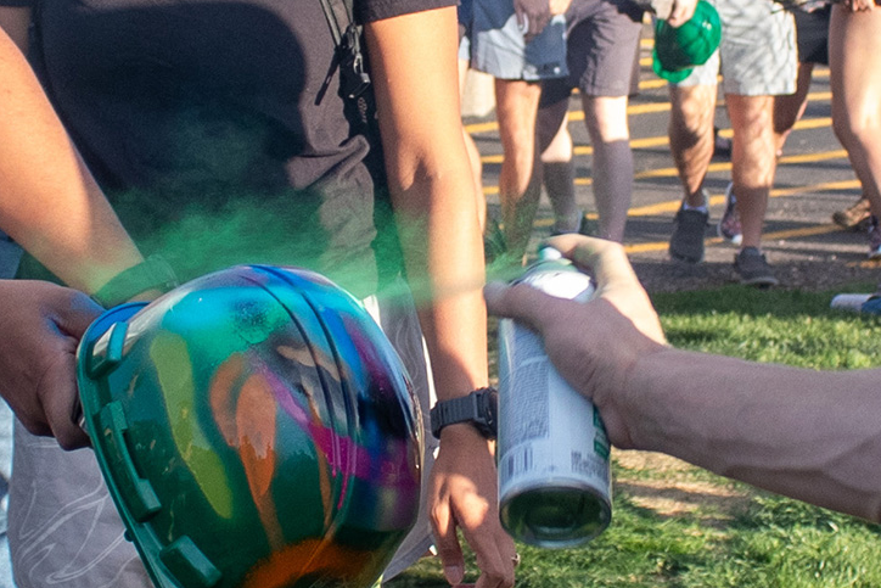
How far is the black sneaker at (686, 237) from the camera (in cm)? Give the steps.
Edges: (693, 207), (685, 262)
True size parallel to the image plane ≈ 28.4 cm
Size in the image = √((693 − 685)² + (262 − 207)²) = 56 px
Focal length ≈ 1530 px
Distance = focal length × true size ÷ size in the image = 1530 × 28.4 ÷ 56 = 775.9 cm
